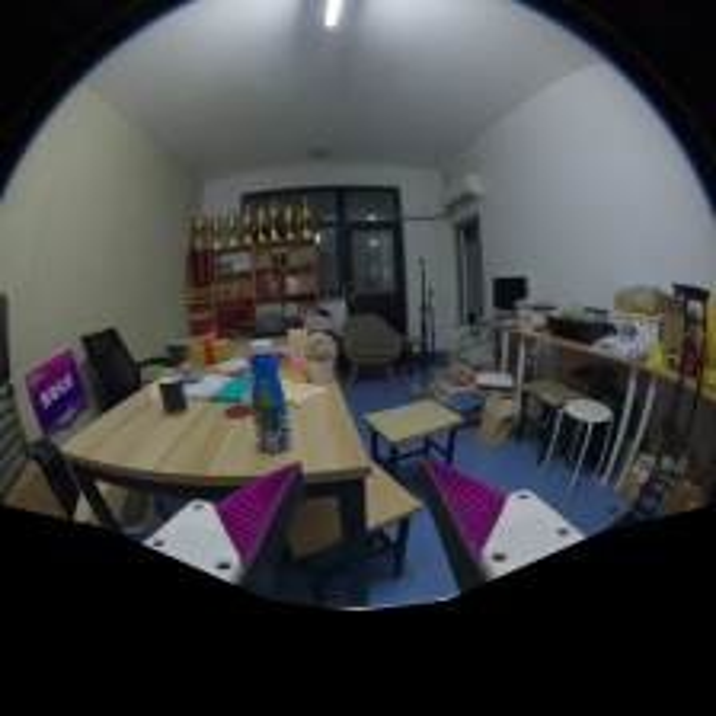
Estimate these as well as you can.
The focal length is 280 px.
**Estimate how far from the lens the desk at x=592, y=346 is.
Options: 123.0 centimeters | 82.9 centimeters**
123.0 centimeters

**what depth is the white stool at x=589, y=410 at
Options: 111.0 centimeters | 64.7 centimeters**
111.0 centimeters

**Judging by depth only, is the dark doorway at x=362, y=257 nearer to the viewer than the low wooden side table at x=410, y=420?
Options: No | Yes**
No

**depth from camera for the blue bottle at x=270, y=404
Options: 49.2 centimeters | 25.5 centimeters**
49.2 centimeters

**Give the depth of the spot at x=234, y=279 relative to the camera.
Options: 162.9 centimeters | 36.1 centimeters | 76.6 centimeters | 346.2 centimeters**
346.2 centimeters

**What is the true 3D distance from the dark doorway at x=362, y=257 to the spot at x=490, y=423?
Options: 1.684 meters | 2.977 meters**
2.977 meters

